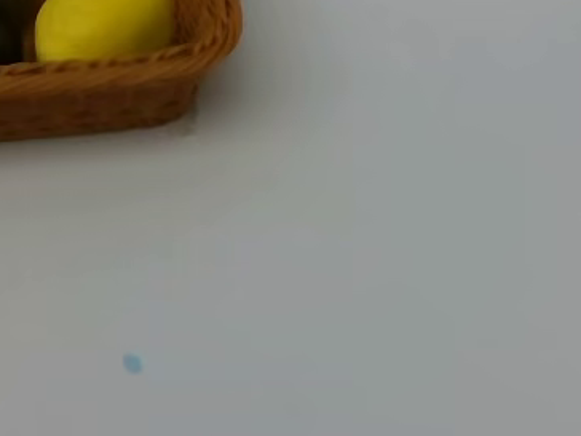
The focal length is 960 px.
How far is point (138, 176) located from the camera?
0.53 m

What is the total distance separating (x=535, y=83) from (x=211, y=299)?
24.4 cm

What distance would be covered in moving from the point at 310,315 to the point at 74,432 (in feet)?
0.40

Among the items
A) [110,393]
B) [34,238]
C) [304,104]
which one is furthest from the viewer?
[304,104]

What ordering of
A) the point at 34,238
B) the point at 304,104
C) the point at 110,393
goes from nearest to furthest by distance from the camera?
the point at 110,393
the point at 34,238
the point at 304,104

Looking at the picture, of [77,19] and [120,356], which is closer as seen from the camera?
[120,356]

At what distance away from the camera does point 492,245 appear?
1.622 feet

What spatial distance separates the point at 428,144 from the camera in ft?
1.79

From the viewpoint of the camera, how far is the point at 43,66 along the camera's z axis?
19.14 inches

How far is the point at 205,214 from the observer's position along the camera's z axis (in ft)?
1.68

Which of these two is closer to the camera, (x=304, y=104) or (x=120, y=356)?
(x=120, y=356)

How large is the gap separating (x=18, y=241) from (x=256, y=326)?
13.8cm

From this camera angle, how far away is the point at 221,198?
0.52m

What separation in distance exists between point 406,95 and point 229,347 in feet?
0.68

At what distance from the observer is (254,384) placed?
0.44 metres

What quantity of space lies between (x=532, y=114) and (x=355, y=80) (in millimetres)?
105

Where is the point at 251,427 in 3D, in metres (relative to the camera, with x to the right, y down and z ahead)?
(-0.017, 0.092, 0.423)

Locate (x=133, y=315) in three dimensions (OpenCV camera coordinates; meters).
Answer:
(-0.077, 0.048, 0.466)

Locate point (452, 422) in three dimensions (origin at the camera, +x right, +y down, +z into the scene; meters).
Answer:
(0.071, 0.089, 0.424)

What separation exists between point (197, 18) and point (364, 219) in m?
0.17

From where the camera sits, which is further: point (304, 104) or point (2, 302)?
point (304, 104)

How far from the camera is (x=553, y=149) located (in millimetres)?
541

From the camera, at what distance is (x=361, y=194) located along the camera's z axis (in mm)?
520
